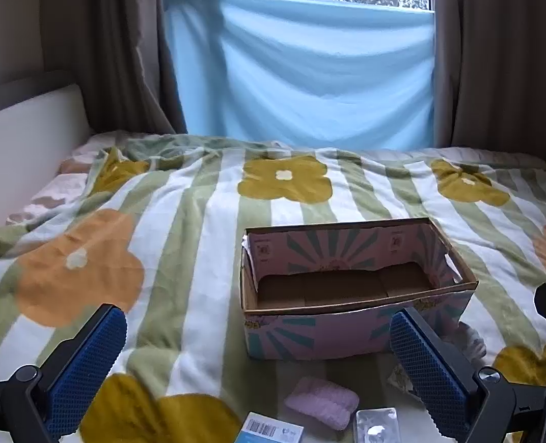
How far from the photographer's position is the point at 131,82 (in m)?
1.027

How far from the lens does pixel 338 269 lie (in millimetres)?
487

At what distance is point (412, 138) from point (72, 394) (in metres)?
1.269

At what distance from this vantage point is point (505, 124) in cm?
89.3

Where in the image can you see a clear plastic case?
(377, 437)

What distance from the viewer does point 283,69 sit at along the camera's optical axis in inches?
41.57

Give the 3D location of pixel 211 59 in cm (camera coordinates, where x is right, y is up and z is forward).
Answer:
(-22.4, 61.2, 106.1)

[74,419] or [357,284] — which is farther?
[357,284]

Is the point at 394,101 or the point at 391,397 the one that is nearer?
the point at 391,397

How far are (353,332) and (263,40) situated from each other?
3.393ft

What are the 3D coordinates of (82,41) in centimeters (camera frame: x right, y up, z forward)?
(-73.0, 71.6, 91.7)

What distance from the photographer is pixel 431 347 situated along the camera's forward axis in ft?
0.291

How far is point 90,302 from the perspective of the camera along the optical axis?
0.463 metres

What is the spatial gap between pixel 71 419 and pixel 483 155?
1.205 meters

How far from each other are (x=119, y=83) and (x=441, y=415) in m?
1.282

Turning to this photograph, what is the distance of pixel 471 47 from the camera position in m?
0.793

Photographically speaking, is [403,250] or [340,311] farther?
[403,250]

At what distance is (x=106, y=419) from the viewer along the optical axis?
29.9cm

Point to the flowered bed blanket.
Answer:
(183, 234)
